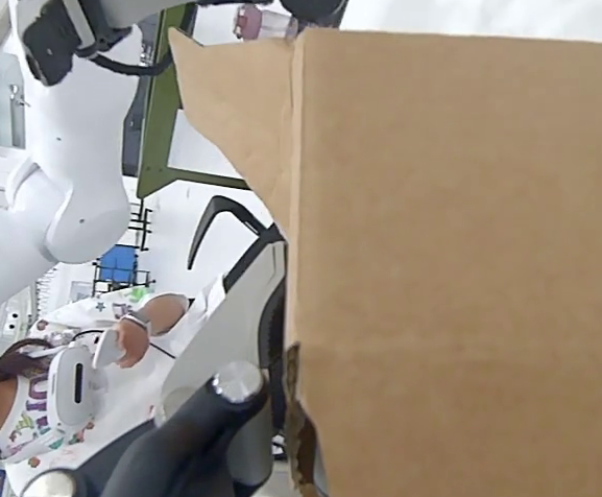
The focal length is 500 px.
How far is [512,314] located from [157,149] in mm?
986

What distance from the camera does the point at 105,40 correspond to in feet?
0.731

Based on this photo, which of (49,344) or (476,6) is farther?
(49,344)

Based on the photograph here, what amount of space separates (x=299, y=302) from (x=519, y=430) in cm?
3.3

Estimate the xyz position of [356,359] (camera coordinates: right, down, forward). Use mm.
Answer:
(7, 14, 65)

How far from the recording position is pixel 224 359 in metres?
0.093

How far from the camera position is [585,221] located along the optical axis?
3.14 inches

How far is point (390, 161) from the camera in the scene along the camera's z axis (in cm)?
8.9

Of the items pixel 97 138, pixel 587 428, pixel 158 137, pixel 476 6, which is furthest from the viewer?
pixel 158 137

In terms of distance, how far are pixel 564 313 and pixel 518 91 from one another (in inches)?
2.17

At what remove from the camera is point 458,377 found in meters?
0.065

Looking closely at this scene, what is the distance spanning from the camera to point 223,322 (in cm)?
10.2

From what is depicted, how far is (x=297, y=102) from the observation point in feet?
0.334

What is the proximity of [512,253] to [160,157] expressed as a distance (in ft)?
3.244

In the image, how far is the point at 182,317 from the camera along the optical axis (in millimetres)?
1017

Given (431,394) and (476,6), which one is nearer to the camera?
(431,394)

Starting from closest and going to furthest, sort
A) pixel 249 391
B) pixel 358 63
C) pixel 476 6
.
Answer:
pixel 249 391, pixel 358 63, pixel 476 6

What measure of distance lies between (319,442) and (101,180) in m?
0.480

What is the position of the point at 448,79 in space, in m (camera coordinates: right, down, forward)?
(0.032, -0.037, 0.105)

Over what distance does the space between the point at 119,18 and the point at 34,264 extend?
1.246ft

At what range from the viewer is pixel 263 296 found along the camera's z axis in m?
0.105

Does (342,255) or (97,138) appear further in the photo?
(97,138)

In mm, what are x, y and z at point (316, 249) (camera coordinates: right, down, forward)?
(2, 0, 75)
